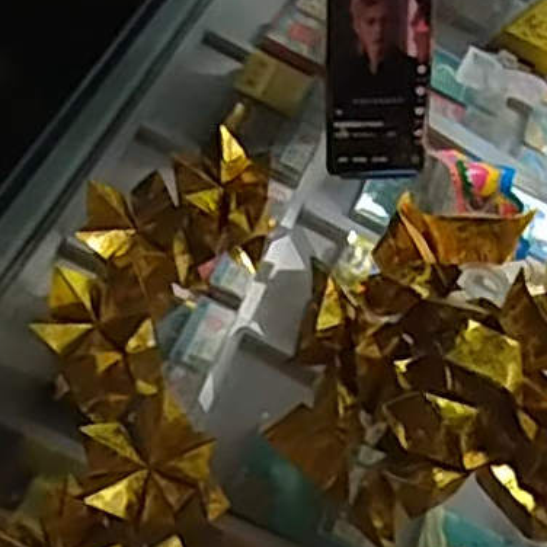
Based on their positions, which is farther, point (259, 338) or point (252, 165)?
point (259, 338)

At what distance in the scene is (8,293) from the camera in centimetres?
65.1

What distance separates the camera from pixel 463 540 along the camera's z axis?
2.105ft

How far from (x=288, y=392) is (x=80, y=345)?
0.198 metres

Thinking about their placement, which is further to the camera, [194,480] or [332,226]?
[332,226]

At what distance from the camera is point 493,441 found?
0.499 m

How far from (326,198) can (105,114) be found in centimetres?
19.5

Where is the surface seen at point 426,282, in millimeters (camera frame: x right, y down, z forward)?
(99, 6, 577)

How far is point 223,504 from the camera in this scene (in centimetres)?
51.1

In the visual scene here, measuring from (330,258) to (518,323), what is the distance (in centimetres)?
22.8

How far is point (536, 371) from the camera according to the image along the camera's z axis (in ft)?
1.775

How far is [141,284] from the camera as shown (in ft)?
1.806

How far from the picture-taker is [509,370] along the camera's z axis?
1.684 ft

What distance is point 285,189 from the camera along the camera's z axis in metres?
0.731

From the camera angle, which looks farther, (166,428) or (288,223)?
(288,223)

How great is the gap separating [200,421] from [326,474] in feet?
0.447

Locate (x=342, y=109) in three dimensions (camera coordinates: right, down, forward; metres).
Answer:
(0.050, -0.118, 0.641)

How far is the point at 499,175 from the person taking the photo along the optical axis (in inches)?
24.70

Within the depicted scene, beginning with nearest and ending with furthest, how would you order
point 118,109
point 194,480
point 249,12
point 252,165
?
1. point 194,480
2. point 252,165
3. point 118,109
4. point 249,12

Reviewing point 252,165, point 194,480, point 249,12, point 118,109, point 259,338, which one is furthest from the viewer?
point 249,12

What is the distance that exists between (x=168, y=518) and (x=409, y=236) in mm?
244

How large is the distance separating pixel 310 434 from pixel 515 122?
0.474 m

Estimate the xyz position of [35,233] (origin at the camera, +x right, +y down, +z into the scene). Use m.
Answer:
(-0.175, -0.030, 0.675)
